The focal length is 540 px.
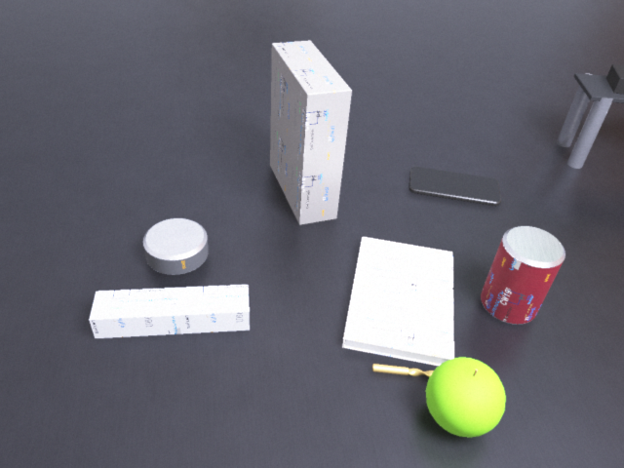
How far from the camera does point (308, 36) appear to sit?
1.400 meters

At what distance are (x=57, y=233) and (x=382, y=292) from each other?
1.539 ft

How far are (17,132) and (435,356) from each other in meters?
0.820

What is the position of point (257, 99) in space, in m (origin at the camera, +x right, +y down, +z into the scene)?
(-0.112, -0.277, 1.123)

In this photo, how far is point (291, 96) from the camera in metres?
0.756

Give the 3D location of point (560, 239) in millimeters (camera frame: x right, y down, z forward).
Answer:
(383, 8, 840)

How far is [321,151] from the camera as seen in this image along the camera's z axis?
2.463 feet

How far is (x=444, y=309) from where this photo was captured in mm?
693

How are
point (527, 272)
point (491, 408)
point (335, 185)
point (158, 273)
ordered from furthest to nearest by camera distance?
1. point (335, 185)
2. point (158, 273)
3. point (527, 272)
4. point (491, 408)

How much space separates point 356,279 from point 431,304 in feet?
0.335

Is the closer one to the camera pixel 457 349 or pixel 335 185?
pixel 457 349

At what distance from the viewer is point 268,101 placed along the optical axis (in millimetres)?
1119

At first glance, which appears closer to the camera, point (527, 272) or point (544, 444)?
point (544, 444)

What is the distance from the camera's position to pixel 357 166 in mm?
959

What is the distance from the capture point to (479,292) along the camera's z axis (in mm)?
742

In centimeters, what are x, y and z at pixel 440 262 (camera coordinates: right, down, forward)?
(17.9, 4.0, 75.8)

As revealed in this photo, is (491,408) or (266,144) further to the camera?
(266,144)

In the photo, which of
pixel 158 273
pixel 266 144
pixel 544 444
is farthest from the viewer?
pixel 266 144

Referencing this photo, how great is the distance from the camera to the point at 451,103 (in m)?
1.164

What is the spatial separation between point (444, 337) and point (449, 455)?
0.142 m

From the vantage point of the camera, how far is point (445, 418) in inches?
21.56

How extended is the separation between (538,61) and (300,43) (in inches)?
32.45

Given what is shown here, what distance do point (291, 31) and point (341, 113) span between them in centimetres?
79.3
